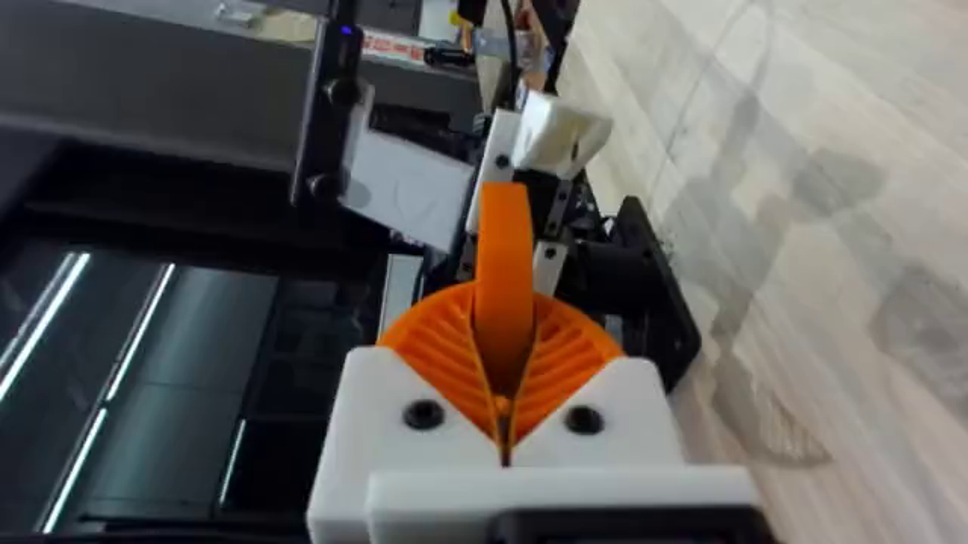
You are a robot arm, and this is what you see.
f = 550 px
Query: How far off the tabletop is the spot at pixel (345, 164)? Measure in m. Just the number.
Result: 0.271
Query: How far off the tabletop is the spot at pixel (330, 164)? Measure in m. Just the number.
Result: 0.281
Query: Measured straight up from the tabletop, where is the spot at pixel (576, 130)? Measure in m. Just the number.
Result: 0.155
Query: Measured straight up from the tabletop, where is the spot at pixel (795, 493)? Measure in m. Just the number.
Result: 0.000
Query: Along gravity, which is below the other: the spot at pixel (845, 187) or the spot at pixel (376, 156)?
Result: spot at pixel (845, 187)
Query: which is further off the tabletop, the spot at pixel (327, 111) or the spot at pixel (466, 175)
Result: spot at pixel (327, 111)
